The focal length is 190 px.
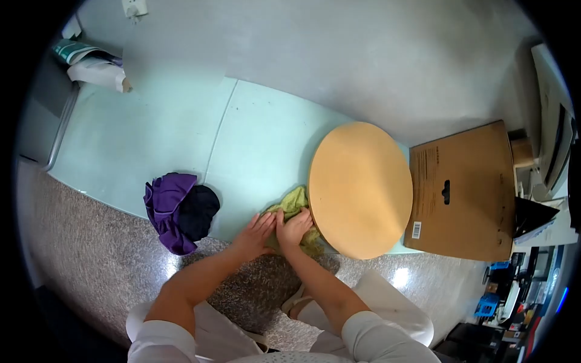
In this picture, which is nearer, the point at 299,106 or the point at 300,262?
the point at 300,262

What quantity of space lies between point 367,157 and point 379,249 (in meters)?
0.333

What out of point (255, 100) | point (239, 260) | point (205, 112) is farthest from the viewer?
point (255, 100)

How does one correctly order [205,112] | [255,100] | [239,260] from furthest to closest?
[255,100]
[205,112]
[239,260]

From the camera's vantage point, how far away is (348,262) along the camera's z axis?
68.8 cm

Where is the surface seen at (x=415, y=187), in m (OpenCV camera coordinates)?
(0.496, 0.003, 0.690)

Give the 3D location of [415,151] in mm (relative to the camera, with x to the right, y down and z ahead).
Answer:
(523, -160, 715)

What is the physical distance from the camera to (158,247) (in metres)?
0.459

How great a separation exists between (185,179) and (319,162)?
380mm

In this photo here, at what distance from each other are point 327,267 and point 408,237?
1.191ft

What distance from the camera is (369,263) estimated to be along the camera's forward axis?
72.4cm

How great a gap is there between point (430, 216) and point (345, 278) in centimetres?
42.6

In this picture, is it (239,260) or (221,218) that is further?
(221,218)

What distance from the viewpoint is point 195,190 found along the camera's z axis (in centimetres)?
43.7

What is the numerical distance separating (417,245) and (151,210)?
0.930 metres

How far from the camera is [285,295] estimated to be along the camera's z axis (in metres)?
0.595

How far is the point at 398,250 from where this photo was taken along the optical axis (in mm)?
616

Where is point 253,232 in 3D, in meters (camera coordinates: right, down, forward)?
(-0.123, 0.119, 0.465)

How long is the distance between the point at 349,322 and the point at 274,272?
388 mm

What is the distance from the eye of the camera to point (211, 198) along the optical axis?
0.447 metres

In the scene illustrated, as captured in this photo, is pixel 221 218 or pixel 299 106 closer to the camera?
pixel 221 218

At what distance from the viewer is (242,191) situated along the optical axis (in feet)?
1.631

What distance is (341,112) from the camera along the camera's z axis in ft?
2.072
